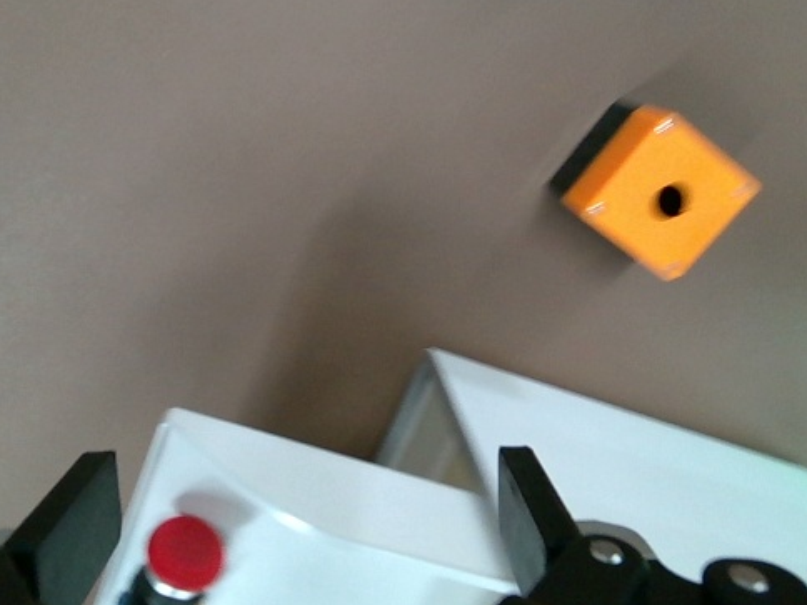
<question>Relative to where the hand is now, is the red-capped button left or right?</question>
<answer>Left</answer>
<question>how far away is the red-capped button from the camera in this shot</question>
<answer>28.9cm</answer>
